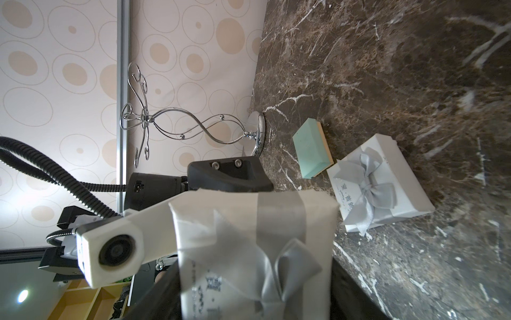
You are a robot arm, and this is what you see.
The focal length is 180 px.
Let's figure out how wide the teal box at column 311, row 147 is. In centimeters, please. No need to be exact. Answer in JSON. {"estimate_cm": 5}
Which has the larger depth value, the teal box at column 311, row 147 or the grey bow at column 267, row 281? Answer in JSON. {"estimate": "teal box"}
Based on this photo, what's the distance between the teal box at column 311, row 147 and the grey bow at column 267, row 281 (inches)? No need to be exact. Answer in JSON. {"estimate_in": 9}
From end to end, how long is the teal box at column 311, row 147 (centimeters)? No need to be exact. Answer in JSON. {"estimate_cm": 8}
